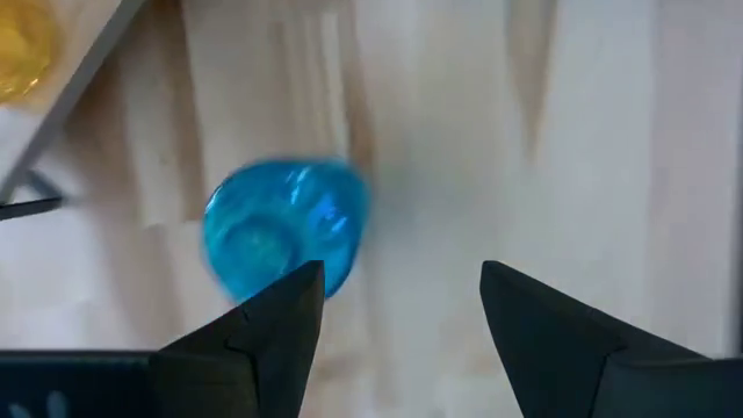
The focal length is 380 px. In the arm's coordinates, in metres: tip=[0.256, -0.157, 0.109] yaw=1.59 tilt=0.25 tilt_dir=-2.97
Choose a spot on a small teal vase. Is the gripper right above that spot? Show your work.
Small teal vase: pixel (285, 228)
Going straight down, the gripper lands at: (399, 222)
Error right in the image ~ -0.043 m
Error up in the image ~ 0.011 m
Image right, in the arm's axes = (cos(yaw), sin(yaw)) = (cos(1.59), sin(1.59)) = (-0.019, 1.000)
Image up, in the arm's axes = (-sin(yaw), cos(yaw)) = (-1.000, -0.019)
Move = error right * image right + error up * image up = -0.043 * (-0.019, 1.000) + 0.011 * (-1.000, -0.019) = (-0.010, -0.043) m
Goal = tip + move = (0.256, -0.157) + (-0.010, -0.043) = (0.246, -0.200) m
Distance to move = sqrt((-0.010)**2 + (-0.043)**2) = 0.044 m
Lined up (within 0.02 m)? 0.044 >= 0.02, so no
